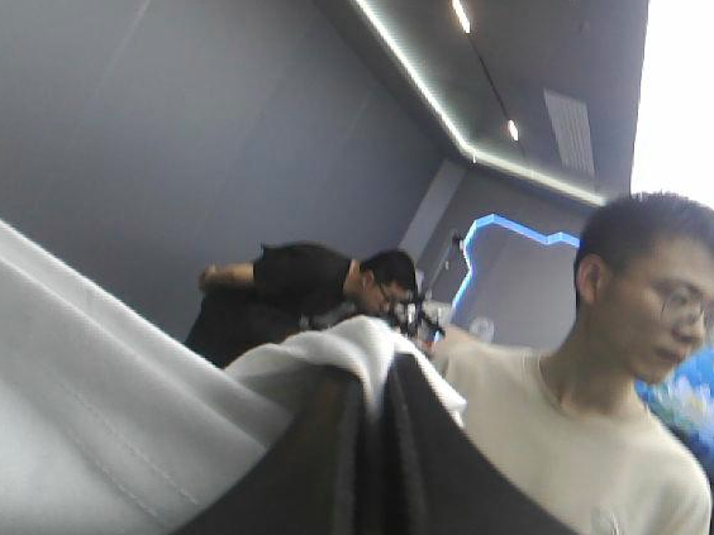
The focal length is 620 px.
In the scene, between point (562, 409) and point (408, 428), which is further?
point (562, 409)

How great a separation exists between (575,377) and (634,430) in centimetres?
9.2

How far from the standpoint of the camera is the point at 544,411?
0.818 m

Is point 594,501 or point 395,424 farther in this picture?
point 594,501

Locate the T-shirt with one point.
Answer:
(75,387)

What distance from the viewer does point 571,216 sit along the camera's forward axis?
4.997 m

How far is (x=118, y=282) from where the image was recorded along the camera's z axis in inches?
120.70

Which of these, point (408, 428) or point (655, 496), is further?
point (655, 496)

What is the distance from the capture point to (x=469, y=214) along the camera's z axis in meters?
5.167

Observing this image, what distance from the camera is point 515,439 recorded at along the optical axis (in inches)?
31.65

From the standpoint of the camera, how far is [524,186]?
512.8cm

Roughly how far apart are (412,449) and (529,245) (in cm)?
511.4

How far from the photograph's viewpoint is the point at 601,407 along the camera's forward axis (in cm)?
80.6

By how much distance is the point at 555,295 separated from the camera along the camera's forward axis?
4832mm

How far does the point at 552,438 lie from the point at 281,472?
78.3 cm

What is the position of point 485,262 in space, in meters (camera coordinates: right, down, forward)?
(1.040, -0.042, 5.053)

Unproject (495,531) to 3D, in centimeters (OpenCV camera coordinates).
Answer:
(1.4, 2.7, 6.6)

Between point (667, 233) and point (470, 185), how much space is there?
14.994 ft
